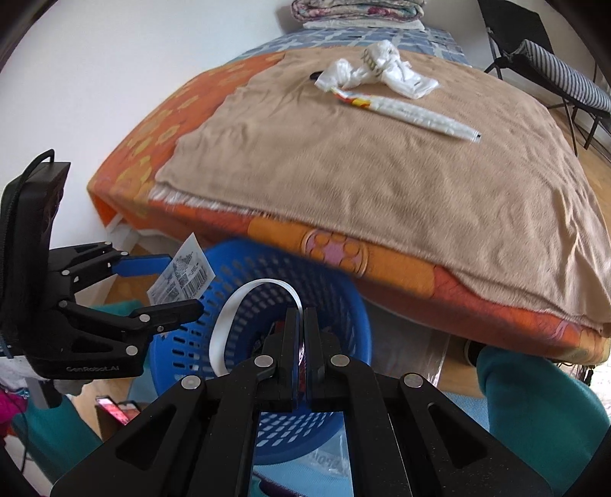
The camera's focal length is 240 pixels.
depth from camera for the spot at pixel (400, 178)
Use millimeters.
about 184 millimeters
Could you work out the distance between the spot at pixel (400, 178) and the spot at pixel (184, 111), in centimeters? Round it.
about 52 centimeters
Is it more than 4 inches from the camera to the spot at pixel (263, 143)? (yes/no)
yes
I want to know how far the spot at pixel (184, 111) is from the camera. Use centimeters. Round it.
about 44 centimeters
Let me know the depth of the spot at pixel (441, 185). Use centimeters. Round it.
about 17 centimeters
